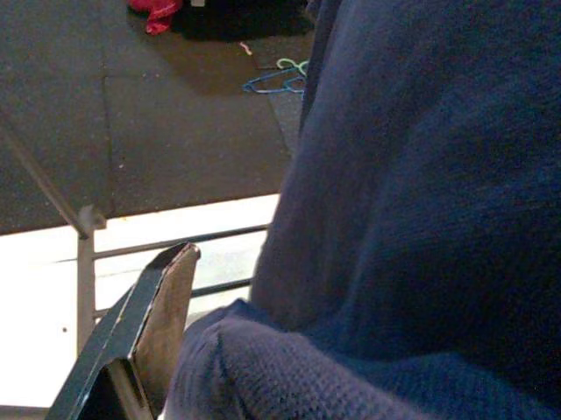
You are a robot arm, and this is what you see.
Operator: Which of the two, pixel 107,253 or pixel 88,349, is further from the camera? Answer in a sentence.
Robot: Of pixel 107,253 and pixel 88,349, the one farther from the camera is pixel 107,253.
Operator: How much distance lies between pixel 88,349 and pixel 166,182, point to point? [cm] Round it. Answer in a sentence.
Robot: The estimated distance from pixel 166,182 to pixel 88,349 is 80 cm.
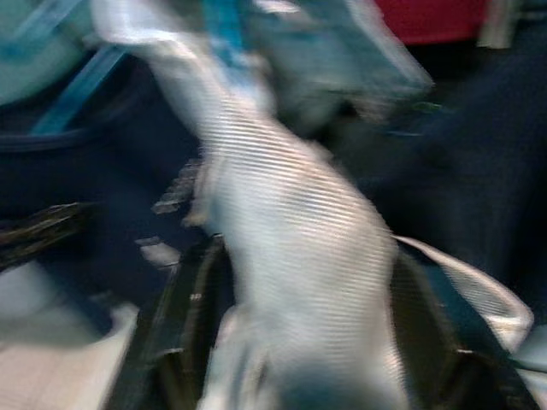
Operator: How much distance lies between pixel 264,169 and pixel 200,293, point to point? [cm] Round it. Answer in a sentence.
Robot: The estimated distance from pixel 200,293 to pixel 264,169 is 3 cm.
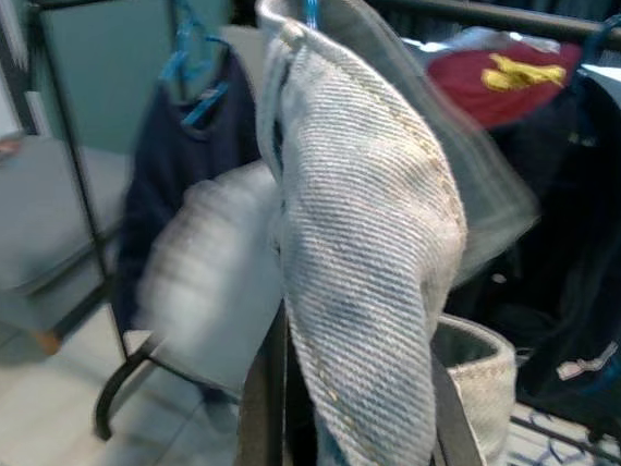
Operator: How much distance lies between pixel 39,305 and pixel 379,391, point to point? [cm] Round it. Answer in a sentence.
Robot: The estimated distance from pixel 379,391 to pixel 39,305 is 95 cm.
